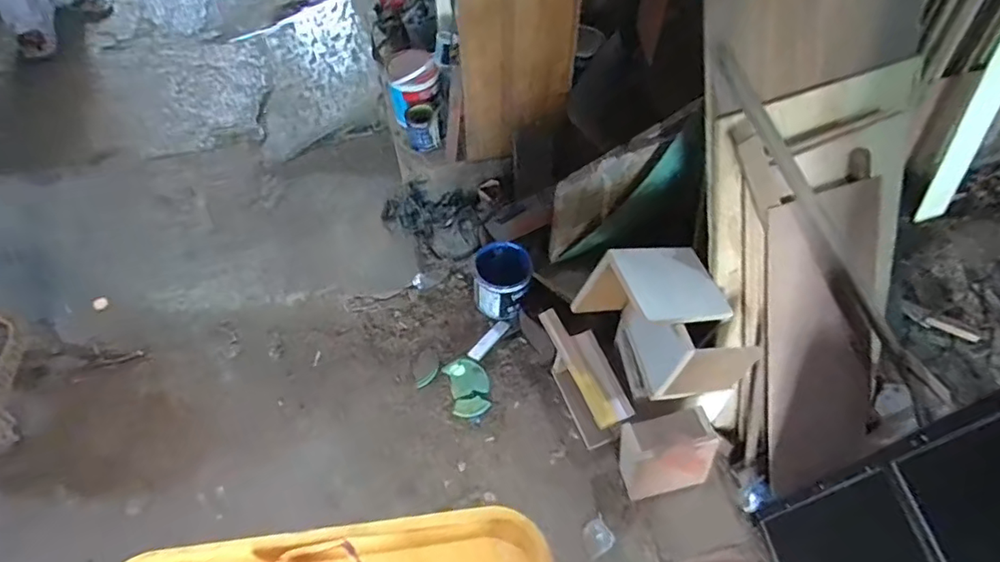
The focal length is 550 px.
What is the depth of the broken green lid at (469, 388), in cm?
159.4
